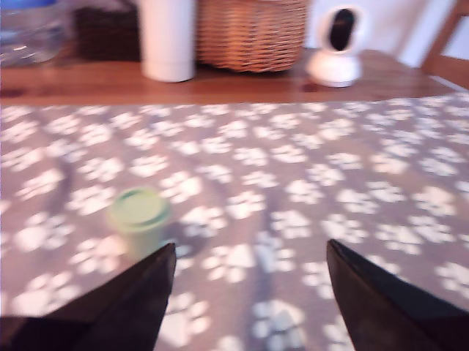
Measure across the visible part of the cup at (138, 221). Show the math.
Actual size ≈ 3.3 cm
Opposite edges: (119, 233), (168, 203)
Size in the image = √((168 - 119)² + (233 - 203)²) = 57 px
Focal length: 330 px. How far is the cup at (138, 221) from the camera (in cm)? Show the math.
Distance from the camera = focal length × actual size / size in the image = 330 × 3.3 / 57 = 19.1 cm
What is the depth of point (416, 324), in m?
0.075
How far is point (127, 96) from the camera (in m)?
0.429
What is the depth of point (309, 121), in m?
0.419
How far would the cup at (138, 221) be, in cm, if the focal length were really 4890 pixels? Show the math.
Distance from the camera = focal length × actual size / size in the image = 4890 × 3.3 / 57 = 283.1 cm
